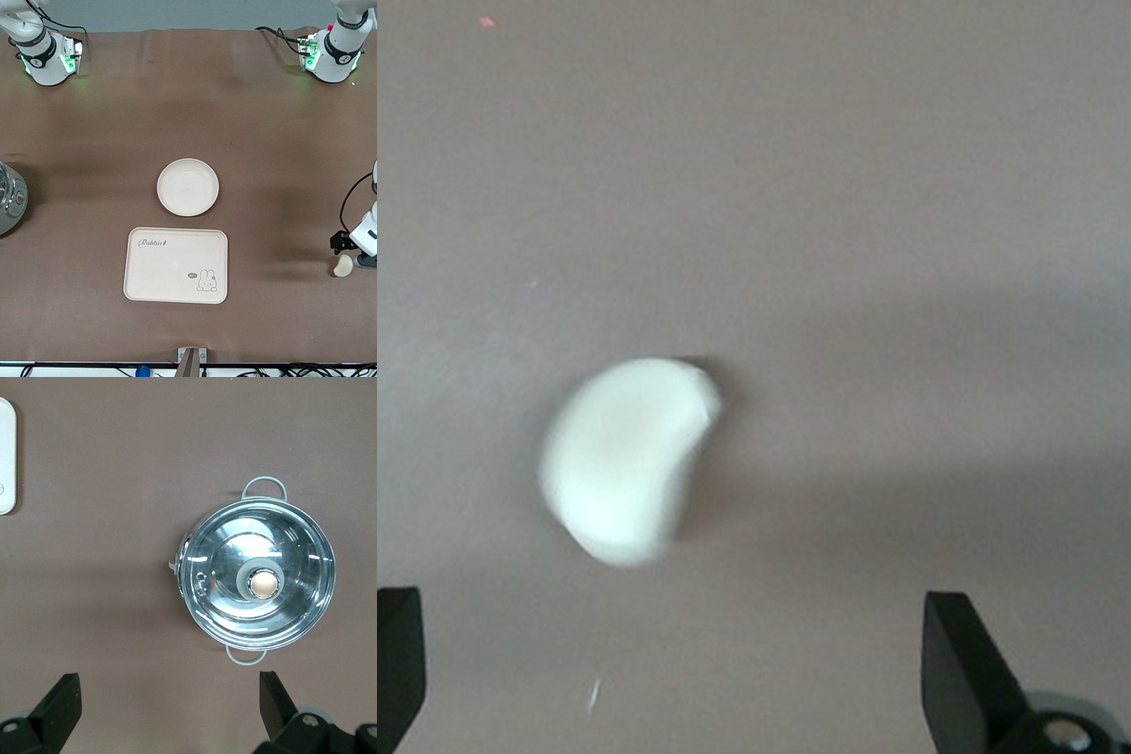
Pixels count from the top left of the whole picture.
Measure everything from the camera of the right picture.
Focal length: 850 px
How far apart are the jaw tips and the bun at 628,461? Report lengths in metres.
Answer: Approx. 0.132 m.
